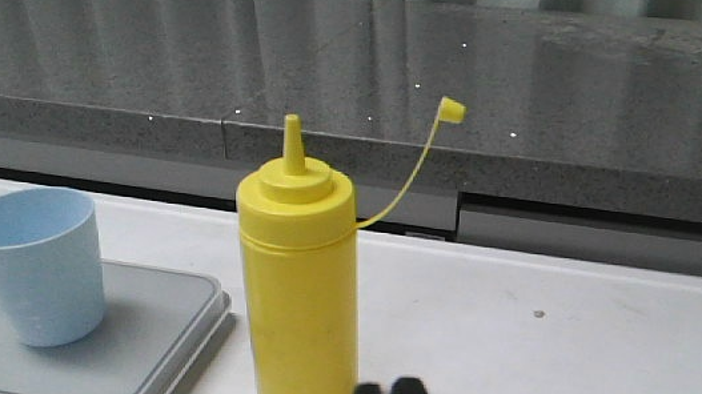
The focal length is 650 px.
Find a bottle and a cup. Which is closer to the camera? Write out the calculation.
Bottle: pixel (299, 224), depth: about 32.0 cm
Cup: pixel (47, 248), depth: about 37.7 cm
Depths: 32.0 < 37.7
Closer: bottle
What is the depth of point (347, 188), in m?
0.343
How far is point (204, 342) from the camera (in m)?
0.461
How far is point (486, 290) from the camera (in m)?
0.551
